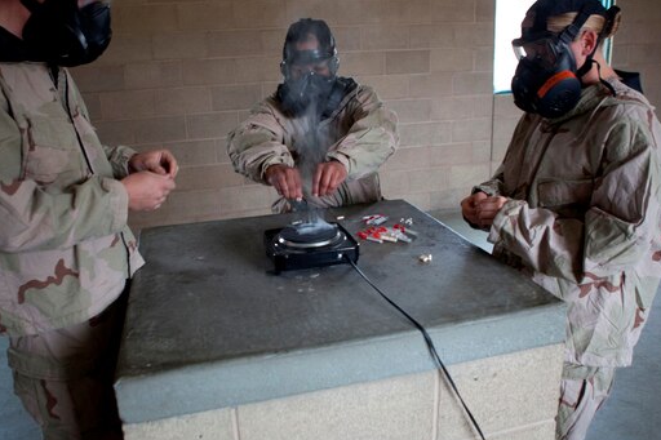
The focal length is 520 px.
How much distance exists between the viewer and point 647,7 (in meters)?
4.77

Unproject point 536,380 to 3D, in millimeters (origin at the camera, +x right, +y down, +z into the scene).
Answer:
(431, 335, 1115)

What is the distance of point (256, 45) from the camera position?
3908mm

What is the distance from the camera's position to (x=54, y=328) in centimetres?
119

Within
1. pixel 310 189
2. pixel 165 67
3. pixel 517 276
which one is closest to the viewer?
pixel 517 276

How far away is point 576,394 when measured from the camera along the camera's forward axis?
142 cm

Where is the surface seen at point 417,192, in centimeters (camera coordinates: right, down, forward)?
(76, -24, 460)

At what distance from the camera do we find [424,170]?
4.56 m

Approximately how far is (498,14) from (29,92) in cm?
419

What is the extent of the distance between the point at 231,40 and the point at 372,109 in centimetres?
233

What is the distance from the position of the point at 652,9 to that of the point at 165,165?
16.8ft

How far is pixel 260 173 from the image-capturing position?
1.68 meters

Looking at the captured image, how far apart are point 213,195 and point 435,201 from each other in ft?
6.36

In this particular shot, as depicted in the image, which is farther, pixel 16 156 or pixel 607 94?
pixel 607 94

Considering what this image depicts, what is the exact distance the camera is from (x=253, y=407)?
95cm

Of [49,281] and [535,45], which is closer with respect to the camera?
[49,281]

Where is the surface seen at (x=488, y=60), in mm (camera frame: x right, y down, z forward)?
(1343, -1362, 4449)

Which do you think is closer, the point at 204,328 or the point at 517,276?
the point at 204,328

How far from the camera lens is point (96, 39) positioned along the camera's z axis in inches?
47.0

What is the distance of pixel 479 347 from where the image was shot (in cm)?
104

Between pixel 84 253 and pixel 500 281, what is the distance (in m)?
0.95

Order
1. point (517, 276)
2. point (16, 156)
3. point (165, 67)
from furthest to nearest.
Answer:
point (165, 67), point (517, 276), point (16, 156)

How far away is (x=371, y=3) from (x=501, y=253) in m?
3.07
